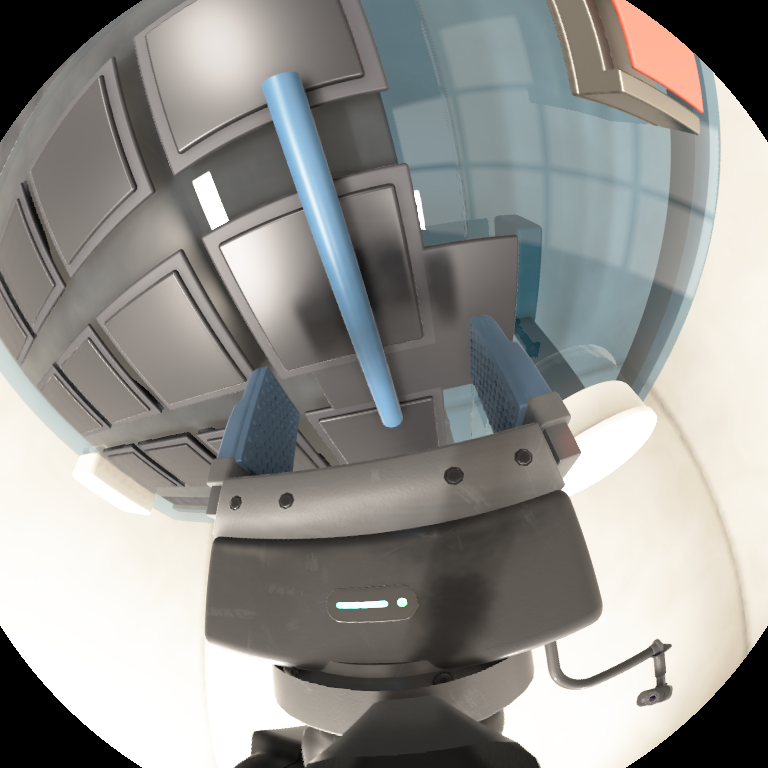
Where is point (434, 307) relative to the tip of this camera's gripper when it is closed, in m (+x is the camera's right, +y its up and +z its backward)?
(0.034, 0.038, -0.021)

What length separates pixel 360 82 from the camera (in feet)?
0.210

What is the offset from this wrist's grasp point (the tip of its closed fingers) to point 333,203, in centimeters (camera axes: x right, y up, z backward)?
(-1.6, 6.9, 3.5)

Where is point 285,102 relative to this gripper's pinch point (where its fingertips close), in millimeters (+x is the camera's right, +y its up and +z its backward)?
(-32, 100, 72)

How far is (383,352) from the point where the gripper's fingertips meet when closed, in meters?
0.032

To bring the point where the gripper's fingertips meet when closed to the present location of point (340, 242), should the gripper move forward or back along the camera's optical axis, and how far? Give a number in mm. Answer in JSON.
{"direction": "back", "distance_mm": 24}

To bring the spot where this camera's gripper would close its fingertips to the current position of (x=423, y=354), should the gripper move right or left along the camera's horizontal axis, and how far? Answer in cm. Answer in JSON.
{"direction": "right", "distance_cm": 3.1}

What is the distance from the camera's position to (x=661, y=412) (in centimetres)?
100.5

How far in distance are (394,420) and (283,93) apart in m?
0.202

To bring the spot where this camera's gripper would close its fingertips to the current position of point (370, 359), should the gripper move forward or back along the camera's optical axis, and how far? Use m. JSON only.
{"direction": "forward", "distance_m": 0.024}

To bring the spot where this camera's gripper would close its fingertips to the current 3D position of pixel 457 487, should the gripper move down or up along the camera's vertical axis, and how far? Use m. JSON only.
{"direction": "down", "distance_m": 0.030}

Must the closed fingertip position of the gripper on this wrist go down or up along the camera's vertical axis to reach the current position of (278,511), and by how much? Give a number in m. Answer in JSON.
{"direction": "down", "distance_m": 0.040}

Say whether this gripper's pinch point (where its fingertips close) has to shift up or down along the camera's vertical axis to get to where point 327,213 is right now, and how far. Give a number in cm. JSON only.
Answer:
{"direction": "up", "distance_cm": 6.4}

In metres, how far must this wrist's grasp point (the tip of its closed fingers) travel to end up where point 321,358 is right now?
0.051

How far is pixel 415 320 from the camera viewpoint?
6.05 inches

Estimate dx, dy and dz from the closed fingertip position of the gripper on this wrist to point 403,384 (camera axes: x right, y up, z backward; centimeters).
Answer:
(1.9, -0.7, -6.3)

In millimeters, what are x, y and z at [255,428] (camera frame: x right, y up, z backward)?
(-52, -18, -101)

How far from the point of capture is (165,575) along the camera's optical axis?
0.734 metres
